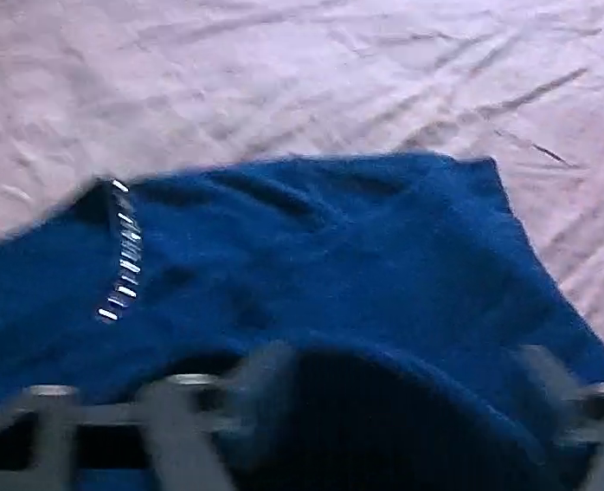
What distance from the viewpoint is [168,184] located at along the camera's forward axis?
1.038ft

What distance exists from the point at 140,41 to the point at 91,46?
0.125 ft

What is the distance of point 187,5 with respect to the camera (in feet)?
1.590

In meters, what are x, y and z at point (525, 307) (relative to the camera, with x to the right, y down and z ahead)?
(0.092, 0.027, 0.255)

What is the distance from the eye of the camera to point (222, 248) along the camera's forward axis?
294 mm

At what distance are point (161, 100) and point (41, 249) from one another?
0.424 feet

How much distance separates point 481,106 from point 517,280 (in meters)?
0.142

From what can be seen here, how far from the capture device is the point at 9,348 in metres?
0.256

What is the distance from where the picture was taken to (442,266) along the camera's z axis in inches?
11.00

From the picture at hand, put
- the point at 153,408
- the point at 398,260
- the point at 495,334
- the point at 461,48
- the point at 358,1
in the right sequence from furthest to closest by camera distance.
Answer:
the point at 358,1
the point at 461,48
the point at 398,260
the point at 495,334
the point at 153,408

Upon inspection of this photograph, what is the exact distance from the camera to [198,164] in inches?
13.15

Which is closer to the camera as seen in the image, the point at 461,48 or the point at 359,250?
the point at 359,250

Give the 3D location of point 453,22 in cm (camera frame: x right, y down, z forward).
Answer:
(10.9, -16.5, 44.8)

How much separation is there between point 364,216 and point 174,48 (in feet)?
0.707

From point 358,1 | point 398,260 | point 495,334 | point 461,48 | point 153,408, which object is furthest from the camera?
point 358,1

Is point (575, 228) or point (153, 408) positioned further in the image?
point (575, 228)

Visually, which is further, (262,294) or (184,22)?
(184,22)

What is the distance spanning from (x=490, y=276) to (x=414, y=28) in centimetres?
24.5

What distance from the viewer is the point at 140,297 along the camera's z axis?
0.273m

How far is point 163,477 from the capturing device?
77 millimetres

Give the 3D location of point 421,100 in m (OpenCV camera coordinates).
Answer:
(0.070, -0.086, 0.372)

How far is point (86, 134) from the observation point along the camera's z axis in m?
0.359

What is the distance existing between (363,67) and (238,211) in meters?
0.152
